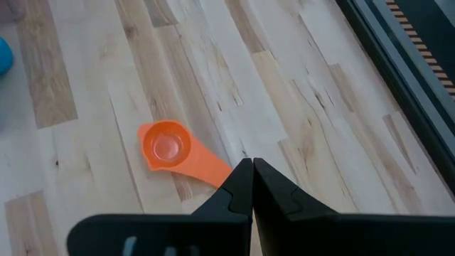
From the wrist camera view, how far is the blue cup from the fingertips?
36.4 centimeters
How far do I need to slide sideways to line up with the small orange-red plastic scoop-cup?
8.2 centimeters left
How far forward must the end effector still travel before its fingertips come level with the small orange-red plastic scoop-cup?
17.0 centimeters
